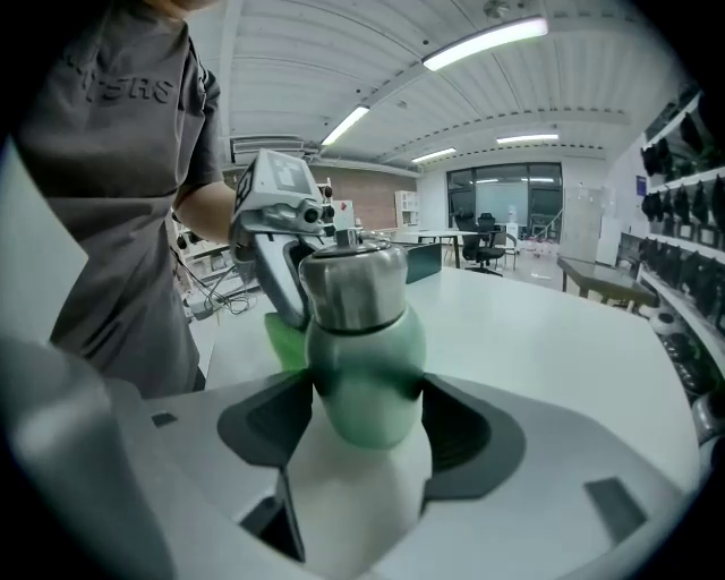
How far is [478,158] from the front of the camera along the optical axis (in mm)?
3741

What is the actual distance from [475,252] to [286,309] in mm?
2620

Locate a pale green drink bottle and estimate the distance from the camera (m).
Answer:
[366, 361], 0.065 m

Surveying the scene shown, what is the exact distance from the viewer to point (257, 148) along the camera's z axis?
2206mm

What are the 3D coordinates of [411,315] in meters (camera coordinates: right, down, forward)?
(0.020, 0.011, 0.075)

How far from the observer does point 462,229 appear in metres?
2.284

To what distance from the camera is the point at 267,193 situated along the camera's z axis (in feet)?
0.438

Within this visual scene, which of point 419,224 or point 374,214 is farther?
point 419,224

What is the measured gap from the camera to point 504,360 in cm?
15.8

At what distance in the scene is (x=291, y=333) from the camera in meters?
0.145

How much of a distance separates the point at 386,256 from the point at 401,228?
5877 millimetres

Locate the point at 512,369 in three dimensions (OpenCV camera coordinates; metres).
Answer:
(0.160, 0.088, 0.144)

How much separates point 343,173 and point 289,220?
193.70 inches

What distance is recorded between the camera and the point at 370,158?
428.0cm

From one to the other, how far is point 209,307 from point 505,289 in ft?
10.430

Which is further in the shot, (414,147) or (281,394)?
(414,147)

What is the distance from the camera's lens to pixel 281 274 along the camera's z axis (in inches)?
5.58
